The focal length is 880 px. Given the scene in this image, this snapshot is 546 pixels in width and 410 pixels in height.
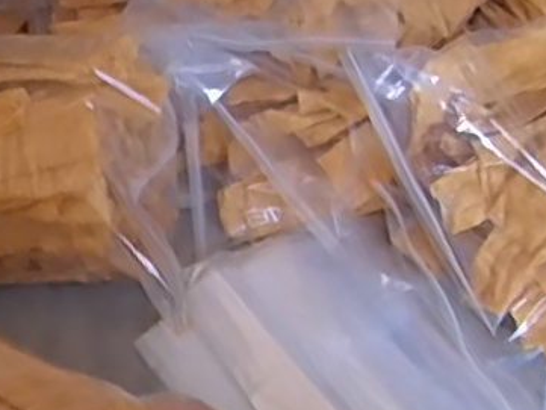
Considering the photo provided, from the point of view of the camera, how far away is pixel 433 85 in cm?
95.0

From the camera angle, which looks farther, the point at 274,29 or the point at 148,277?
the point at 274,29

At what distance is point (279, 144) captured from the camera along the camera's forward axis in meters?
1.046

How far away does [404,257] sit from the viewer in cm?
101.9

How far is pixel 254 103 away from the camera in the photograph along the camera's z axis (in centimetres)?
103.1

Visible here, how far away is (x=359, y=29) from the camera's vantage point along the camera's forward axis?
1.019 metres

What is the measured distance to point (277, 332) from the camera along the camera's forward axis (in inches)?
37.24

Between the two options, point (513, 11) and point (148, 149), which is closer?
point (148, 149)

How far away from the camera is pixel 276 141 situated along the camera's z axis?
1.045 meters

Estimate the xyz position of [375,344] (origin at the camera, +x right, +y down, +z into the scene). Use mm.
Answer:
(110, 149, 960)

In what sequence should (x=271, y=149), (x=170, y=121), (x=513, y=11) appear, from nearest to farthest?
1. (x=170, y=121)
2. (x=271, y=149)
3. (x=513, y=11)

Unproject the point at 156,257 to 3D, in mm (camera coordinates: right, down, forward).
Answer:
(-115, 52, 871)

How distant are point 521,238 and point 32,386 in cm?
56.5

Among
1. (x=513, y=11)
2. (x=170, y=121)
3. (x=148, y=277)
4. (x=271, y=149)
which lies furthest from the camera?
(x=513, y=11)

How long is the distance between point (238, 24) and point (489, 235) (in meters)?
0.382

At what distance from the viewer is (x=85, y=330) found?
954 millimetres

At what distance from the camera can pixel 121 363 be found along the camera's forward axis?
0.945m

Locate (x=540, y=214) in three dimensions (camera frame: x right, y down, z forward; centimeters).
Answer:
(28.9, 1.0, 96.5)

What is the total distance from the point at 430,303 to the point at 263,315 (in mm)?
191

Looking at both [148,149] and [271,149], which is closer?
[148,149]

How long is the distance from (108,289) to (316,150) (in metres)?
0.293

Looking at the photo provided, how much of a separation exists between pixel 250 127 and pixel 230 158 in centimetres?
4.7

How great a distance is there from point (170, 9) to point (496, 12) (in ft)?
1.510
